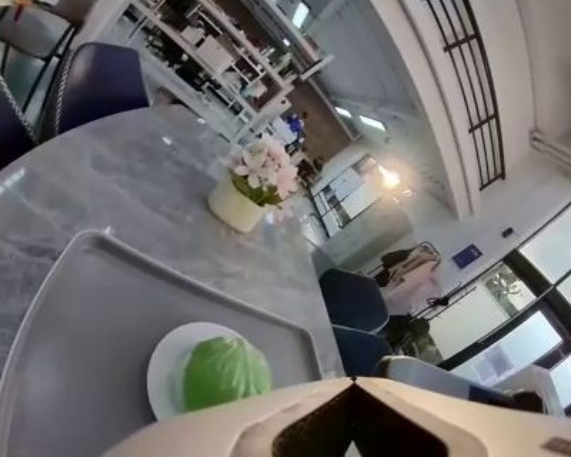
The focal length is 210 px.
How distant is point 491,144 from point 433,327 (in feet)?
10.860

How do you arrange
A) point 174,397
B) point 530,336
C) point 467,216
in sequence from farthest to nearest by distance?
point 467,216 > point 530,336 > point 174,397

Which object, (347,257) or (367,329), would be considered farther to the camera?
(347,257)

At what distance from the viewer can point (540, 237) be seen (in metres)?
2.004

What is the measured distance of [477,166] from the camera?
2.783 m

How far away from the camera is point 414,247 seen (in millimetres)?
3177

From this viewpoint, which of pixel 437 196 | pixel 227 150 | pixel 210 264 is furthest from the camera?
pixel 437 196

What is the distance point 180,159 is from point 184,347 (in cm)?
47.0

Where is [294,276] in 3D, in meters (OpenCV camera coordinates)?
(0.023, 0.130, 0.590)

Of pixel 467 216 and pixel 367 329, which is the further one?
pixel 467 216

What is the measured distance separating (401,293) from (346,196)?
3.258 meters

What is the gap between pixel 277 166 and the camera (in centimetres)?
45.3

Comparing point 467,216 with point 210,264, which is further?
point 467,216

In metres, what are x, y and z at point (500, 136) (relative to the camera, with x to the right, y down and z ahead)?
(3.294, -1.769, 2.403)

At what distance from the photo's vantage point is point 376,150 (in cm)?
544.0

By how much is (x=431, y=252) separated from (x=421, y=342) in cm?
151.6

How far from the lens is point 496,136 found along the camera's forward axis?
246.5cm

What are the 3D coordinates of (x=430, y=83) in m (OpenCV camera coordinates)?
(1.517, -1.804, 2.008)

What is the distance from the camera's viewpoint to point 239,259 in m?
0.461

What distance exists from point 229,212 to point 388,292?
126.37 inches

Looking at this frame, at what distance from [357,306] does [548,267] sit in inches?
147.22

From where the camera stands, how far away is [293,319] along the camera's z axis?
44.0 centimetres

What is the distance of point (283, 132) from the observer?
16.327 ft
